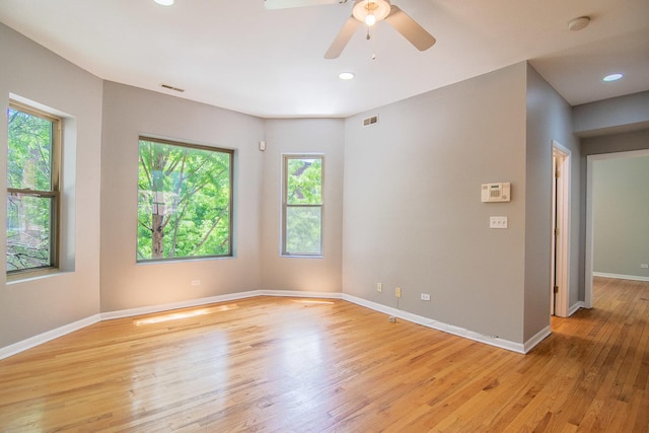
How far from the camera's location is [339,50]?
215cm

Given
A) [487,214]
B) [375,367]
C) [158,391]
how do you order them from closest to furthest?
1. [158,391]
2. [375,367]
3. [487,214]

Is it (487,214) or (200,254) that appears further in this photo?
(200,254)

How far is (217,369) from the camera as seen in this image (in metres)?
2.53

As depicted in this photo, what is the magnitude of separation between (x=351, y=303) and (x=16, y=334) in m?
3.68

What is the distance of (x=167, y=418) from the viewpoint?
6.25 feet

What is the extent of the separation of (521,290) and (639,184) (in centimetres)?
609

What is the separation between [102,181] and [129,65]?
1379 mm

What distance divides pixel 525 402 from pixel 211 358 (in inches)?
98.9

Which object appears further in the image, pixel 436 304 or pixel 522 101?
pixel 436 304

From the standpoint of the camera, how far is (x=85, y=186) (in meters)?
3.43

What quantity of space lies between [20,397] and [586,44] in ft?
17.1

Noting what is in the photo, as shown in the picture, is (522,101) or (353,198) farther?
(353,198)

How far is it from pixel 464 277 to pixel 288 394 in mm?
2231

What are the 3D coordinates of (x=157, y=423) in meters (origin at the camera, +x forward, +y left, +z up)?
(1.85, 1.02, -1.26)

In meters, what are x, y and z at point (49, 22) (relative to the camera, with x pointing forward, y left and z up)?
(2.51, 2.28, 1.60)

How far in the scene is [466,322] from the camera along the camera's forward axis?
3324 millimetres

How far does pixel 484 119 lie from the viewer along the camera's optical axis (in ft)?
10.6

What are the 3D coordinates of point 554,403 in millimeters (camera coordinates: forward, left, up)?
(2143, -1621, -1317)

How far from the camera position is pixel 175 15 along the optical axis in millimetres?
2377

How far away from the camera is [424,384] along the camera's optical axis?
2.35 meters

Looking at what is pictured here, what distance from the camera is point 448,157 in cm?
351

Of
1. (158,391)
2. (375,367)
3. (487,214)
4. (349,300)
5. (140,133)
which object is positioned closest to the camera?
(158,391)
